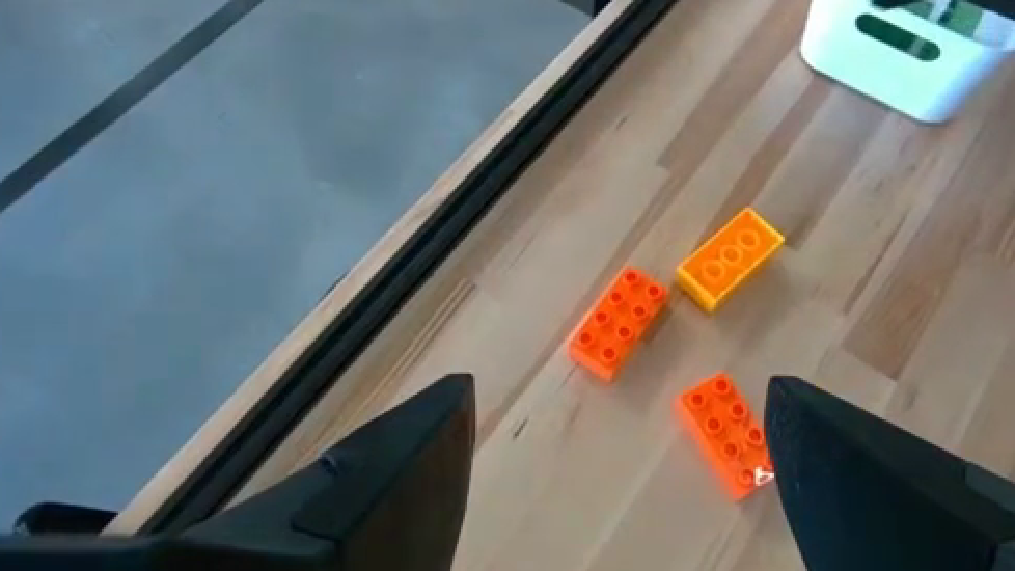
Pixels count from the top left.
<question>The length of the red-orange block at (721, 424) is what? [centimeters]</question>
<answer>6.3 cm</answer>
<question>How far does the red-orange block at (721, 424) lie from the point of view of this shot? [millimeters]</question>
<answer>369 mm</answer>
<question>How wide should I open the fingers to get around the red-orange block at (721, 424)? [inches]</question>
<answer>1.3 in</answer>
